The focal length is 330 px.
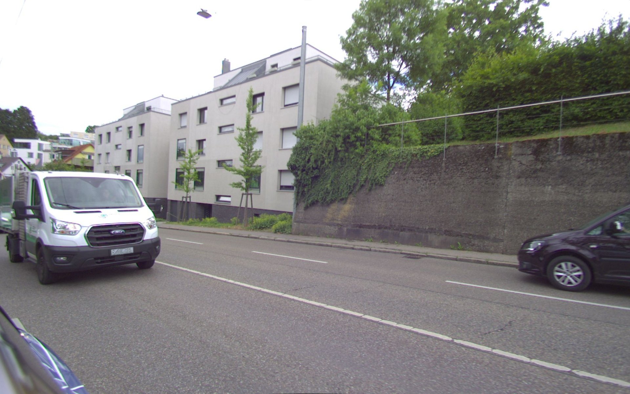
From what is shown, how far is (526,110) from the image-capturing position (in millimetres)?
12471

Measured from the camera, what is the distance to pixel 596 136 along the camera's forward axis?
865 centimetres

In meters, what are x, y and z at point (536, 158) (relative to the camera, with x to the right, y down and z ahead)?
(6.58, -1.06, 9.51)

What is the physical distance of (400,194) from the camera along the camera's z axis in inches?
478

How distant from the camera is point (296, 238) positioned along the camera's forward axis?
14.2 metres

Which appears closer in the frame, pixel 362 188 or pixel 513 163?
pixel 513 163

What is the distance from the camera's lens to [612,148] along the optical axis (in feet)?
27.6

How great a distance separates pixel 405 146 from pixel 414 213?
10.2 ft

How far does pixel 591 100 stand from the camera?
11240mm

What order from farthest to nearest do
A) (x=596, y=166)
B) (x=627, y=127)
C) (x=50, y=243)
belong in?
(x=627, y=127) → (x=596, y=166) → (x=50, y=243)

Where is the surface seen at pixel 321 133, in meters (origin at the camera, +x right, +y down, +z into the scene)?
(0.48, -2.68, 14.38)

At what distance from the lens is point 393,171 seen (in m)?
12.5

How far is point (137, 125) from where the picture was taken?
129 ft

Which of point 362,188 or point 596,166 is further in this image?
point 362,188

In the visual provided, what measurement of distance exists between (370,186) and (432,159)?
98.3 inches

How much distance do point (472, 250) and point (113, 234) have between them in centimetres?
984

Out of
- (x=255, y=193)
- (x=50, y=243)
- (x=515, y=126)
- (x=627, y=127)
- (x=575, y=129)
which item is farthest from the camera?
(x=255, y=193)

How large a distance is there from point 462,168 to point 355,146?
4.45 meters

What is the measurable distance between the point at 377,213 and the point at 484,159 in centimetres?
412

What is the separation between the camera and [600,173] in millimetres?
8519

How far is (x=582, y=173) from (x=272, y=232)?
40.4 feet

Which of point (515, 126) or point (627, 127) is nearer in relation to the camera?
point (627, 127)

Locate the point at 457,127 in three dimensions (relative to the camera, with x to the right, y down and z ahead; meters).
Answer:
(7.39, -3.35, 16.41)
